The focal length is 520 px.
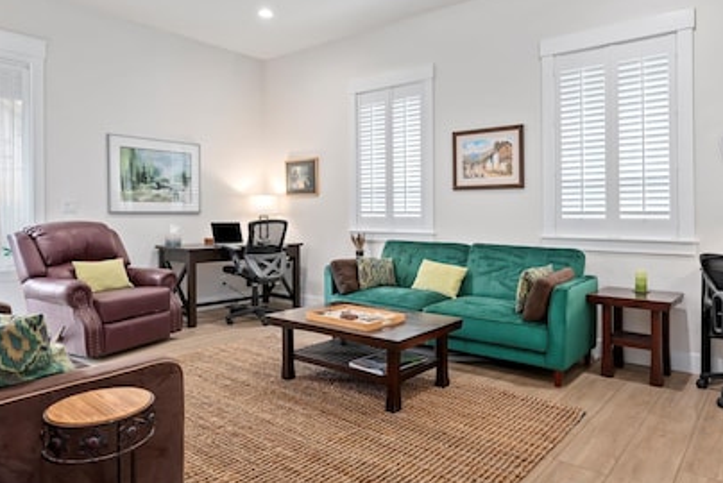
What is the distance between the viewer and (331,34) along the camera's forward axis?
18.7 feet

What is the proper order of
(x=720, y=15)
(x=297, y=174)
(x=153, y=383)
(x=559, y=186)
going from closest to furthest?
1. (x=153, y=383)
2. (x=720, y=15)
3. (x=559, y=186)
4. (x=297, y=174)

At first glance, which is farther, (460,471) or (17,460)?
(460,471)

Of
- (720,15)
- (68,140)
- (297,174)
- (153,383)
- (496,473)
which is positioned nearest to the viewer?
(153,383)

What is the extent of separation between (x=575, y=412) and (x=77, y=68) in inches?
203

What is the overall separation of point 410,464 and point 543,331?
4.79 feet

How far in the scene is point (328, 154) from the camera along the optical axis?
238 inches

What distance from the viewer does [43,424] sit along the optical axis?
1.53 metres

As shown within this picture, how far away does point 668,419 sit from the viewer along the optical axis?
2.89 m

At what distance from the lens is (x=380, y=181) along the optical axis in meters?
5.56

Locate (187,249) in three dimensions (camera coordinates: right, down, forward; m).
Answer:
(-1.76, 0.07, 5.41)

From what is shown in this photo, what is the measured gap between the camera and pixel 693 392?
10.8 ft

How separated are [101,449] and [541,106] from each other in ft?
13.0

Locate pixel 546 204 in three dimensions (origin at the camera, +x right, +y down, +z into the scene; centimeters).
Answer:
(156, -31, 432)

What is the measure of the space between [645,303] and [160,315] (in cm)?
384

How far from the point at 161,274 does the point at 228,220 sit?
170cm

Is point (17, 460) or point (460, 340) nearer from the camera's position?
point (17, 460)

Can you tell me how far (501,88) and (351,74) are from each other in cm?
187

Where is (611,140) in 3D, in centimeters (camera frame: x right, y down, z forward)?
(194, -79, 393)

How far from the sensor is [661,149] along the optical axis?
12.2 feet

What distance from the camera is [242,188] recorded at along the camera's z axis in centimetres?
655

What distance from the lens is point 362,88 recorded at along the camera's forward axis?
18.3ft

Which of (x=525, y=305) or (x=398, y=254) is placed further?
(x=398, y=254)
